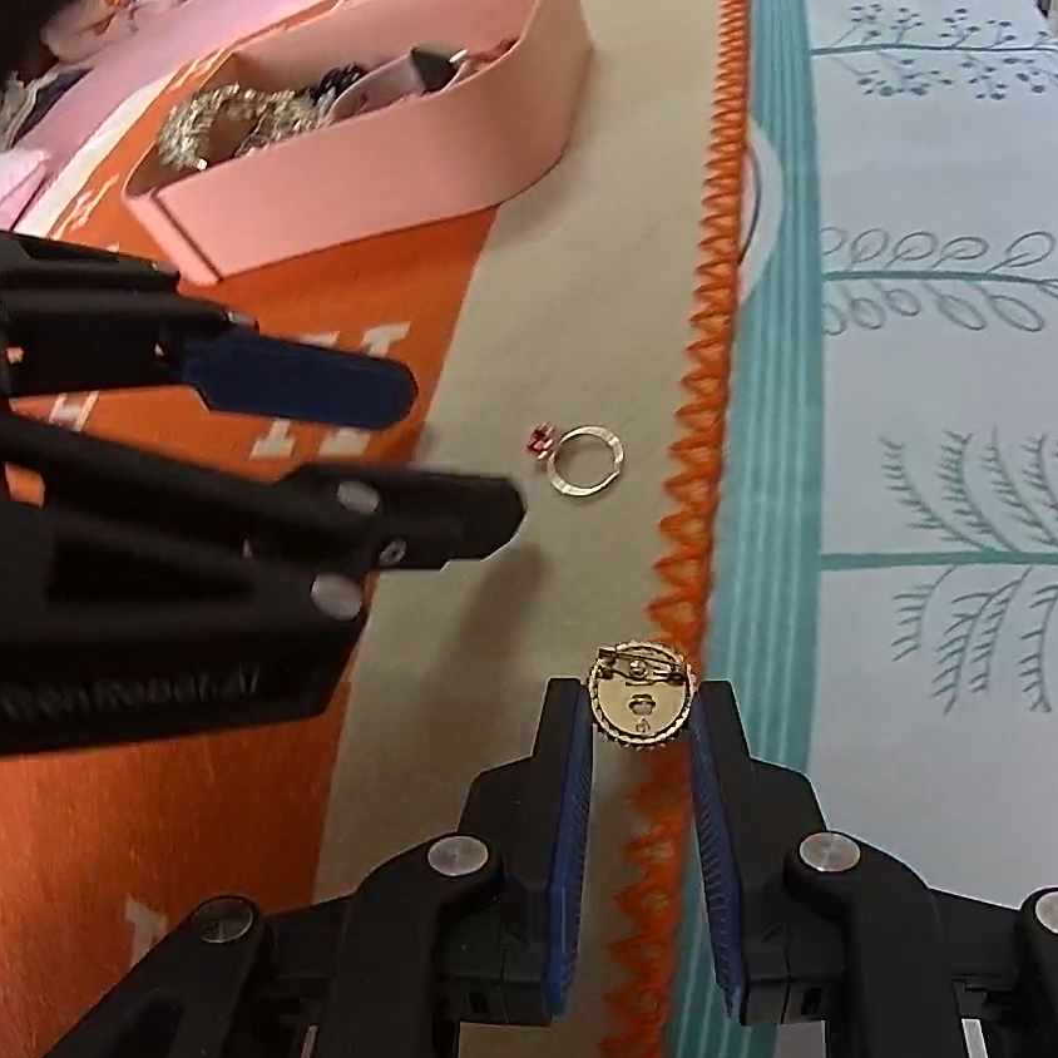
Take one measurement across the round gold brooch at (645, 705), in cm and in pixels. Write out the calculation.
Actual span ≈ 1.9 cm
Edges: (633, 642), (653, 746)
Apparent span = √((653 - 633)² + (746 - 642)²) = 106 px
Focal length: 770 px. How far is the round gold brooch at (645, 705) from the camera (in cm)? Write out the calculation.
Depth = focal length · actual span / apparent span = 770 · 1.9 / 106 = 13.8 cm
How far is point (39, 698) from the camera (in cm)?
6.3
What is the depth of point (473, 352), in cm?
20.3
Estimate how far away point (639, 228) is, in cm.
21.3
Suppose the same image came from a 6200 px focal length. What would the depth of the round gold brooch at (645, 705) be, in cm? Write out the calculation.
Depth = focal length · actual span / apparent span = 6200 · 1.9 / 106 = 111.1 cm
